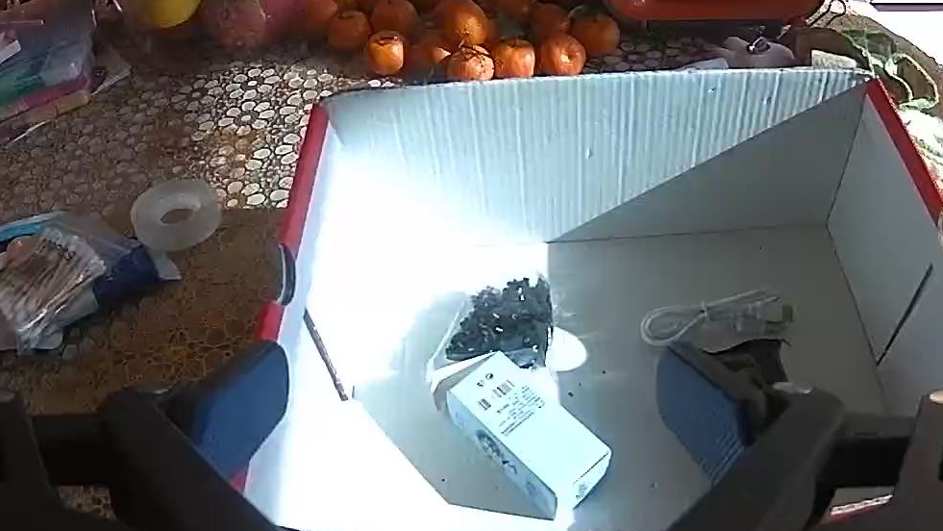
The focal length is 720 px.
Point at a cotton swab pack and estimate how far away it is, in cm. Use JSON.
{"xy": [45, 279], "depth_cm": 35.4}
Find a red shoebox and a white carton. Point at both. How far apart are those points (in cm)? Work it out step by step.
Red shoebox: at (297, 221), depth ~ 27.8 cm
White carton: at (531, 438), depth ~ 27.7 cm
Gap in the image plane ~ 12.8 cm
Depth gap = 27.8 - 27.7 = 0.1 cm
Distance = sqrt(gap in the image plane**2 + depth gap**2) = sqrt(12.8**2 + 0.1**2) = 12.8 cm
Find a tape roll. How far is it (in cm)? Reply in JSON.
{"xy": [177, 212], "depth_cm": 43.1}
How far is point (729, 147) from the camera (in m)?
0.345
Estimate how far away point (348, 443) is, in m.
0.310
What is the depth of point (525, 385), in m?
0.295
